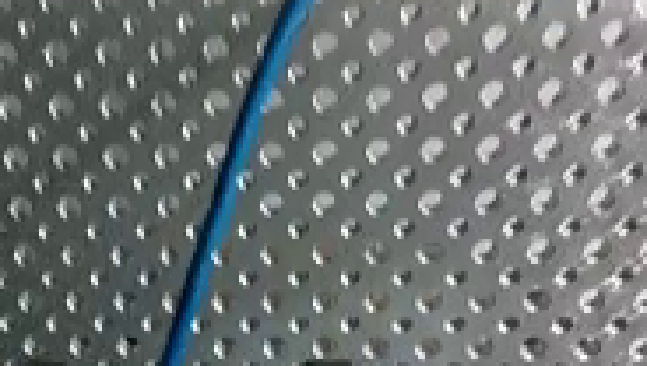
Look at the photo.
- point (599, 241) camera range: 42.0 cm
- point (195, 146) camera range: 40.4 cm
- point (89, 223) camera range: 41.1 cm
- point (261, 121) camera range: 40.2 cm
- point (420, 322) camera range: 42.3 cm
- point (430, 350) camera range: 42.9 cm
